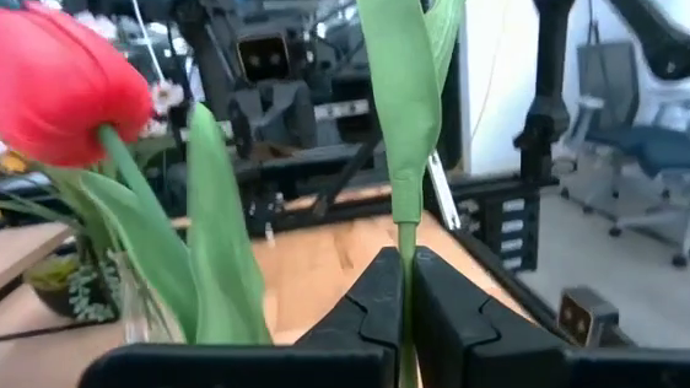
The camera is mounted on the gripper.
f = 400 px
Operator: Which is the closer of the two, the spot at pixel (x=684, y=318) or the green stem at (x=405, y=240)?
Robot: green stem at (x=405, y=240)
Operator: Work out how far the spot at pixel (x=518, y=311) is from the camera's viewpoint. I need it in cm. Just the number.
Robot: 44.9
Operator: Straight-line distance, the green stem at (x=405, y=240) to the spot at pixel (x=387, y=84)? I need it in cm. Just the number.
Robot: 4.0
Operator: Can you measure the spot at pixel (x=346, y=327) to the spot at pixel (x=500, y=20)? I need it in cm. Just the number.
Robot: 348.8
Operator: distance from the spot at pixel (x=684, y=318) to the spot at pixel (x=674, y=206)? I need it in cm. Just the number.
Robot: 87.5
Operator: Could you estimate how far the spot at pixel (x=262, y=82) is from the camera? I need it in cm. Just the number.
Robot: 35.7
